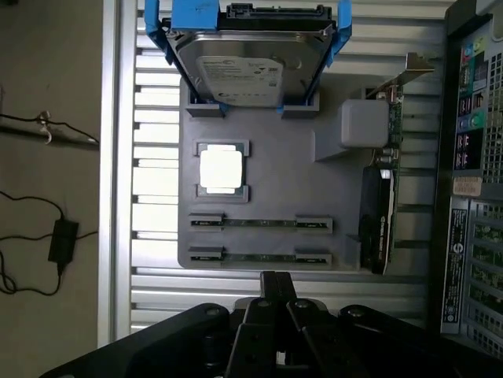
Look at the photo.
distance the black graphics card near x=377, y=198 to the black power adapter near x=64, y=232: 1.25 meters
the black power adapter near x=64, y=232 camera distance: 1.19 meters
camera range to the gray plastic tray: 0.32 meters
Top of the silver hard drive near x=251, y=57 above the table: 0.16 meters
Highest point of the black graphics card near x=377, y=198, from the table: 0.08 meters
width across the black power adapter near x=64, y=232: 0.09 meters
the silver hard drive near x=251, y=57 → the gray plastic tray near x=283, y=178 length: 0.15 meters
